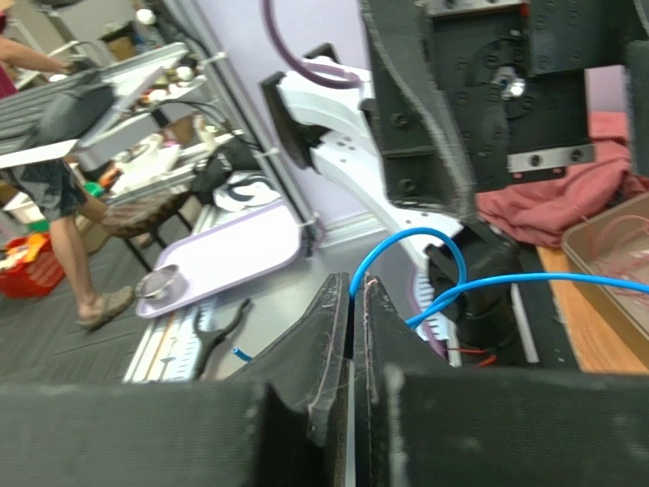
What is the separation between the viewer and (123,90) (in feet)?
1.895

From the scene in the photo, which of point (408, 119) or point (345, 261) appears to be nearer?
point (408, 119)

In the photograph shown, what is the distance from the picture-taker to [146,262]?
194.6 cm

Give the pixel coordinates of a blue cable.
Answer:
(611, 282)

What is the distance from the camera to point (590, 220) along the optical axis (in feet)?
1.851

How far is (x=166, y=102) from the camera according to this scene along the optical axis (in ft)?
2.387

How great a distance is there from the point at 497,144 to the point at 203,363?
0.611 meters

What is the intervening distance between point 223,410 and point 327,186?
82.6cm

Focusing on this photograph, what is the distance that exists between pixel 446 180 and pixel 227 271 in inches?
28.77

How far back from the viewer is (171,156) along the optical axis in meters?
1.388

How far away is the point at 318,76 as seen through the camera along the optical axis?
489mm

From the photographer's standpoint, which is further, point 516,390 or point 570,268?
point 570,268

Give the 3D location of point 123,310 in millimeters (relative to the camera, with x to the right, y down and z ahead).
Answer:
(-978, 325, 2623)

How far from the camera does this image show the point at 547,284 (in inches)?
24.33

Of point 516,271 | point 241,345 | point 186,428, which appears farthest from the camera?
point 241,345

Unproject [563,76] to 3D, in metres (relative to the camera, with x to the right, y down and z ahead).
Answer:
(0.117, -0.082, 0.246)

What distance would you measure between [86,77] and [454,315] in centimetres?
49.7

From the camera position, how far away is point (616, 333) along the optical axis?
0.522m
